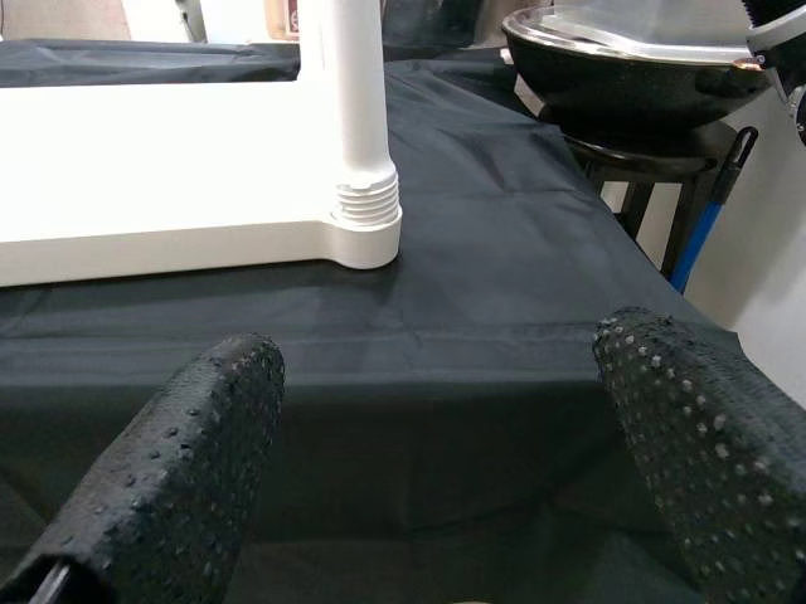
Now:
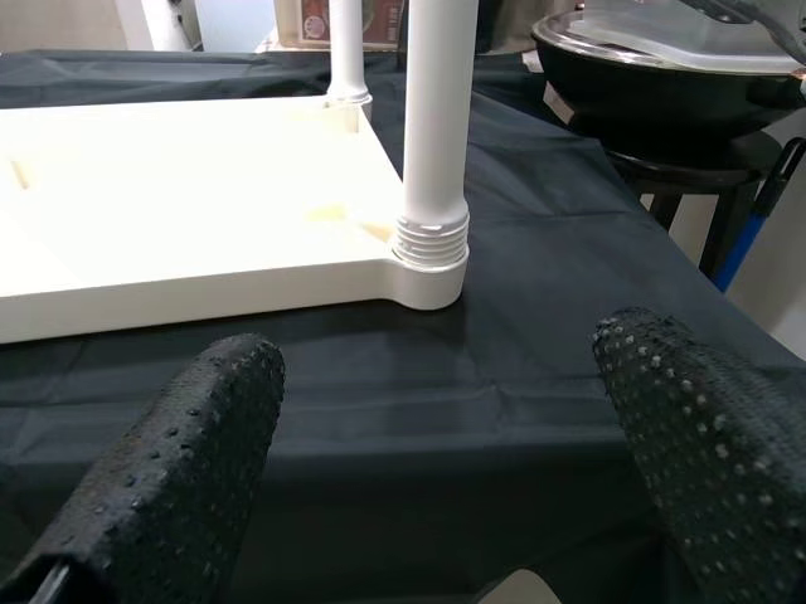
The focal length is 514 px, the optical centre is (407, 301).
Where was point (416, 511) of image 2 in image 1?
[333, 441]
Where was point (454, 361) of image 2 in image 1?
[380, 312]
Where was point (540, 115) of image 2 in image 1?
[508, 104]
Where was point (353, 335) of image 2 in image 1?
[292, 289]
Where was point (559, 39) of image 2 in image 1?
[527, 32]
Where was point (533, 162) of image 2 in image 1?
[490, 145]
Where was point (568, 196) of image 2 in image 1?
[518, 175]
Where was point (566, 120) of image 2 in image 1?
[536, 111]
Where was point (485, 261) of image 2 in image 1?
[426, 228]
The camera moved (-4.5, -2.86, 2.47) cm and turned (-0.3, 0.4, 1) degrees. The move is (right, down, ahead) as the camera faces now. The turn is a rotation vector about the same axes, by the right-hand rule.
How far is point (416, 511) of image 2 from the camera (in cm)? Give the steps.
In image 1: (333, 441)
Lens distortion: small
Corrected for the turn = (333, 441) rotated by (0.3, -0.4, -1) degrees = (332, 440)
Parallax in x = 332 − 416 = -84 px
Pixels from centre = 332 − 407 = -75 px
Depth = (focal length × move right − pixels from centre × move ahead) / parallax = (514 × (-4.5) − (-75) × 2.47) / (-84) = (-2313 − (-185.25)) / (-84) = -2127.75 / (-84) = 25.3 cm
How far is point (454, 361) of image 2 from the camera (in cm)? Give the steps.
In image 1: (380, 312)
Lens distortion: small
Corrected for the turn = (380, 312) rotated by (0.3, -0.4, -1) degrees = (377, 310)
Parallax in x = 377 − 454 = -77 px
Pixels from centre = 377 − 407 = -30 px
Depth = (focal length × move right − pixels from centre × move ahead) / parallax = (514 × (-4.5) − (-30) × 2.47) / (-77) = (-2313 − (-74.1)) / (-77) = -2238.9 / (-77) = 29.1 cm
